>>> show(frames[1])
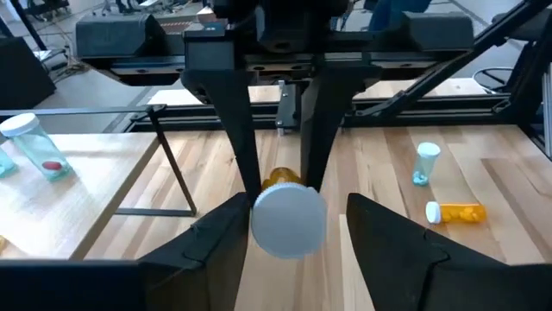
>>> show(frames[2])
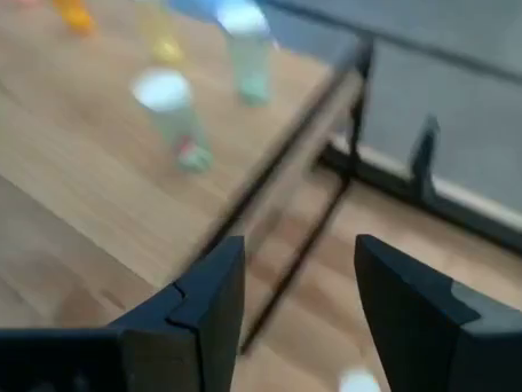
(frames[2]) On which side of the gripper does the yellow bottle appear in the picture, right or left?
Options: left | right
left

